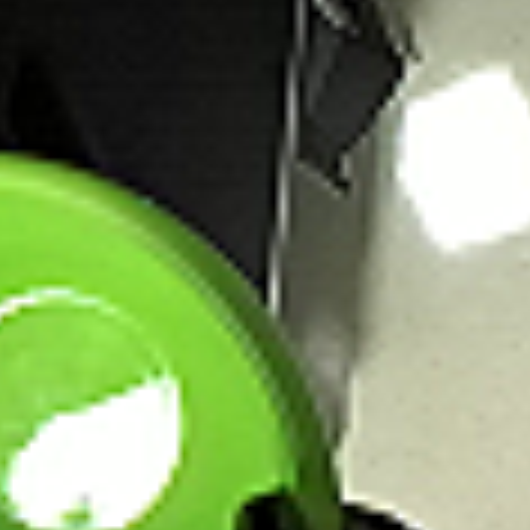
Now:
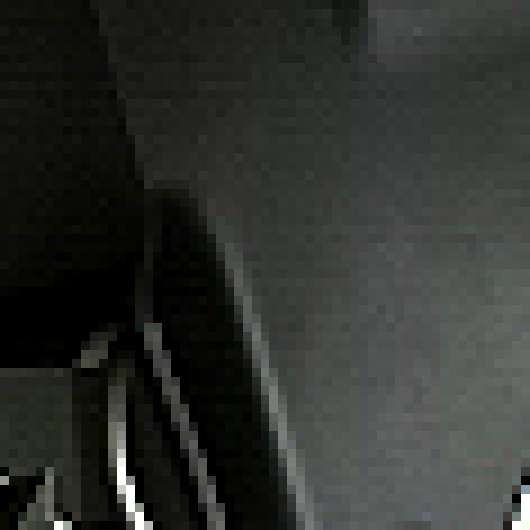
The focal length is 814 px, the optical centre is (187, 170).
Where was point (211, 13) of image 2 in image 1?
out of view
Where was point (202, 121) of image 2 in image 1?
out of view
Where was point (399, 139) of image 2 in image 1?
out of view
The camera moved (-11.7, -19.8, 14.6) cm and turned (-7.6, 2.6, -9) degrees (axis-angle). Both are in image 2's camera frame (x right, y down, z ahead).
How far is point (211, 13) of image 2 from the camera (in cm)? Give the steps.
In image 1: out of view, so can't triangulate
Estimated depth ~ 40.3 cm
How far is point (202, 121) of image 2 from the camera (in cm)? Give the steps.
In image 1: out of view, so can't triangulate
Estimated depth ~ 41.1 cm
